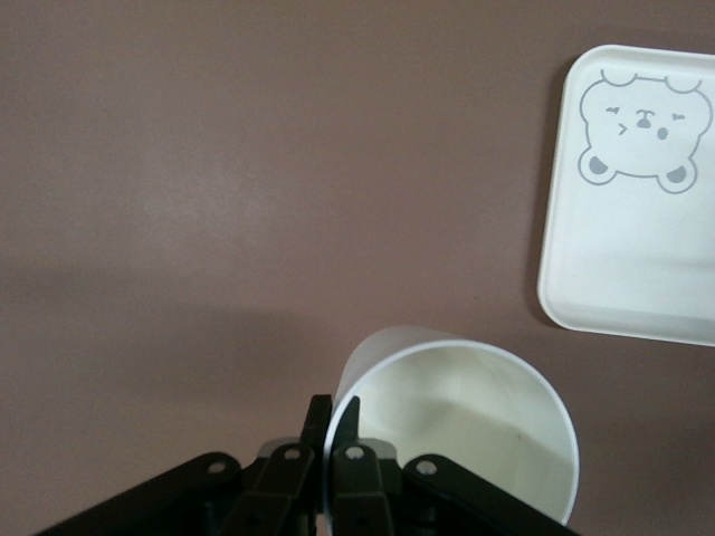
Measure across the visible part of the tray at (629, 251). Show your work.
Actual size ≈ 22.0 cm
Edge pixels: (624, 334), (653, 50)
Size in pixels = √((653 − 624)² + (334 − 50)²) = 285 px
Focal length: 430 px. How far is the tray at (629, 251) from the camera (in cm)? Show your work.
Depth = focal length × actual size / size in pixels = 430 × 22.0 / 285 = 33.2 cm
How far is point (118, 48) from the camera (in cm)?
35.1
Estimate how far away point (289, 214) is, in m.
0.353
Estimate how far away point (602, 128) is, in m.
0.340
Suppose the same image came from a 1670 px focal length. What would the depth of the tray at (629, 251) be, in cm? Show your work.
Depth = focal length × actual size / size in pixels = 1670 × 22.0 / 285 = 128.9 cm
